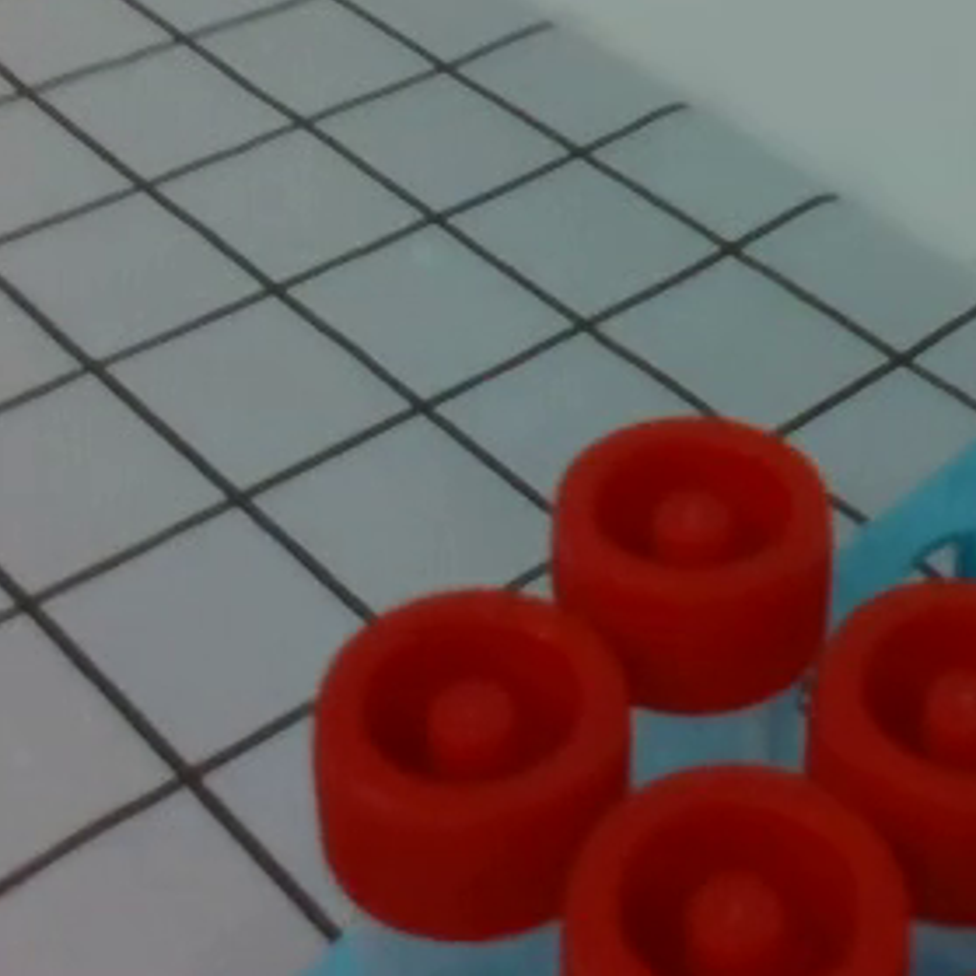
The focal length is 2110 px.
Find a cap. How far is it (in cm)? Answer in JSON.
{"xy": [470, 750], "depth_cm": 18.5}
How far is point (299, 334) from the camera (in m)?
0.402
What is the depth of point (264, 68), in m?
0.478
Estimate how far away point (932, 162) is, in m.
0.418
